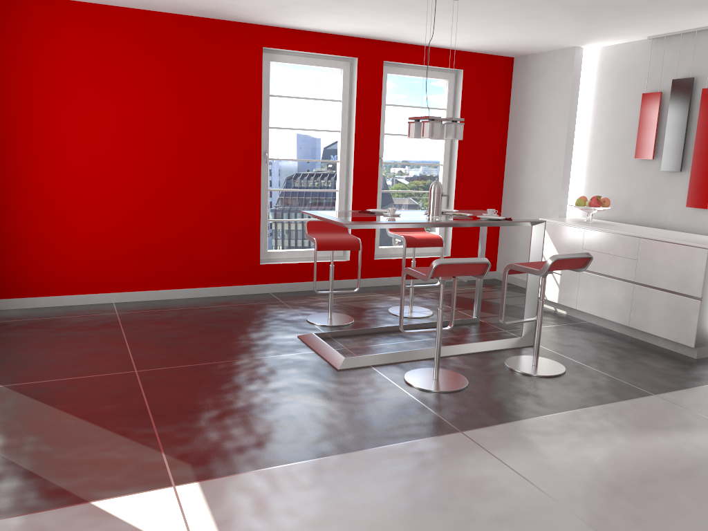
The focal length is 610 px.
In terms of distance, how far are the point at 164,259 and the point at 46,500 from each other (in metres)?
3.48

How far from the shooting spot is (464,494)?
2.69 m

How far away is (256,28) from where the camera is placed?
18.9 ft

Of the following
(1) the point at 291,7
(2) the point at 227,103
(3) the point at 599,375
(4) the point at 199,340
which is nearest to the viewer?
(3) the point at 599,375

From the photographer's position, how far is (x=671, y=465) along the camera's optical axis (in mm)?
3021

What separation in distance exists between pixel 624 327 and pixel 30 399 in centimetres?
456

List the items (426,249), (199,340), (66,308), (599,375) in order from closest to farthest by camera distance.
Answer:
(599,375), (199,340), (66,308), (426,249)

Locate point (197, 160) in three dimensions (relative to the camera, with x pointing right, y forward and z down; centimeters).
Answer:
(-147, 576, -99)

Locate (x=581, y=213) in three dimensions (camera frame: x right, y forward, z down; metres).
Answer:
(2.42, 6.52, -0.56)

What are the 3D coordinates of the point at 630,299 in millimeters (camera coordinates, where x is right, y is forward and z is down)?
(2332, 5176, 283)

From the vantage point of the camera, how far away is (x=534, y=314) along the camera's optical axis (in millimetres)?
4819

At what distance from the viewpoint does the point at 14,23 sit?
495cm

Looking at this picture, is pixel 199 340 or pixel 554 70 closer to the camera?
pixel 199 340

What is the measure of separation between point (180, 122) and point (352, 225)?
8.19 ft

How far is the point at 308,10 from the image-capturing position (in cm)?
510

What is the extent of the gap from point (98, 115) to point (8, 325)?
1.91 metres

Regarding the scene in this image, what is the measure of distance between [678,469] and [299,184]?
14.5 ft

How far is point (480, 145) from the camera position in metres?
7.09

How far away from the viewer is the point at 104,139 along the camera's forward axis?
539 centimetres

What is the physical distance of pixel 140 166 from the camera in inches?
219

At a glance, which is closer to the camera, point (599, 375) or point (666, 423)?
point (666, 423)

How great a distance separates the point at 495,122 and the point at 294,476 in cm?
540

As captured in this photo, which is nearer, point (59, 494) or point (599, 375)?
point (59, 494)
